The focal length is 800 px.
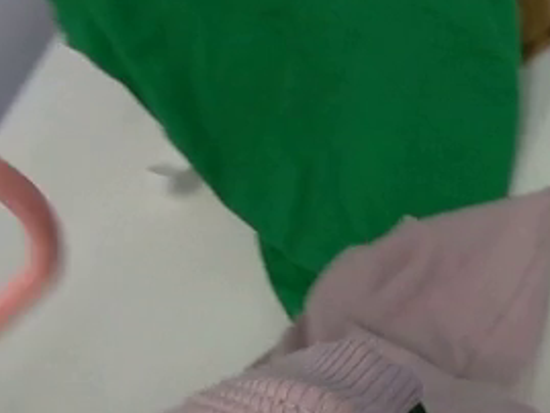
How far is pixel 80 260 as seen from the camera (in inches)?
27.65

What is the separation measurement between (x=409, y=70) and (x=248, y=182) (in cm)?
13.3

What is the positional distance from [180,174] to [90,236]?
0.103 metres

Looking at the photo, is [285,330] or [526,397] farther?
[285,330]

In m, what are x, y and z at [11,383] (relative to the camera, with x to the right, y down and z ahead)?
(-0.212, 0.145, 0.670)

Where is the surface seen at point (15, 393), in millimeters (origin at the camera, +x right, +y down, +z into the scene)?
(-206, 151, 661)

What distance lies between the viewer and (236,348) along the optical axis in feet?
1.893

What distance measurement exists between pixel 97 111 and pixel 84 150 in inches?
1.72

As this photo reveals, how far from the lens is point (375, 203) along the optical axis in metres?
0.546

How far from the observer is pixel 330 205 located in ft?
1.824

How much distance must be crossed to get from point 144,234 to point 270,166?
167 millimetres

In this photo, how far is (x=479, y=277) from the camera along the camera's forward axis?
494 millimetres

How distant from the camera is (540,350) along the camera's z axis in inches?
18.29

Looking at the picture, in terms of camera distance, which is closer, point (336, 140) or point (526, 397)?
point (526, 397)

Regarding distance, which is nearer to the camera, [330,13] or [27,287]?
[330,13]

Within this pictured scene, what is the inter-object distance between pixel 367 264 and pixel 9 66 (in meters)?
0.539

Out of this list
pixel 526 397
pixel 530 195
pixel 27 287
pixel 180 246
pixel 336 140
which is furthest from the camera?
pixel 27 287

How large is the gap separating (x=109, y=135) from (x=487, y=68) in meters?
0.373

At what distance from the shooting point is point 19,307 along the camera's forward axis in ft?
2.266

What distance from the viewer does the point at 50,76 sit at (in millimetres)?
863

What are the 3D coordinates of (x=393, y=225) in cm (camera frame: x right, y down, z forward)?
(8.0, 1.3, 53.8)

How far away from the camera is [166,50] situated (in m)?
0.530

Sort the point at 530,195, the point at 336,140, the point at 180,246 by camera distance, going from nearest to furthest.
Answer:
the point at 530,195 → the point at 336,140 → the point at 180,246
